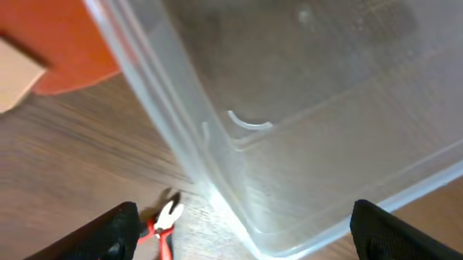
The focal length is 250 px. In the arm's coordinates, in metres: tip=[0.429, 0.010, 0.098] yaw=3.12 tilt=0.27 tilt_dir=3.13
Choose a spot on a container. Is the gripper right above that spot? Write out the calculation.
Container: at (312, 87)
Where the gripper would land: (207, 109)
Gap right in the image ≈ 0.088 m
Gap up in the image ≈ 0.011 m
Image right, in the arm's axes = (cos(yaw), sin(yaw)) = (cos(3.12), sin(3.12)) = (-1.000, 0.022)
Image up, in the arm's axes = (-sin(yaw), cos(yaw)) = (-0.022, -1.000)
Move = gap right × image right + gap up × image up = 0.088 × (-1.000, 0.022) + 0.011 × (-0.022, -1.000) = (-0.088, -0.009) m
Goal = tip + move = (0.429, 0.010) + (-0.088, -0.009) = (0.341, 0.001) m
Distance to move = √((-0.088)² + (-0.009)²) = 0.088 m
Lined up (within 0.02 m)? 0.088 ≥ 0.02, so no
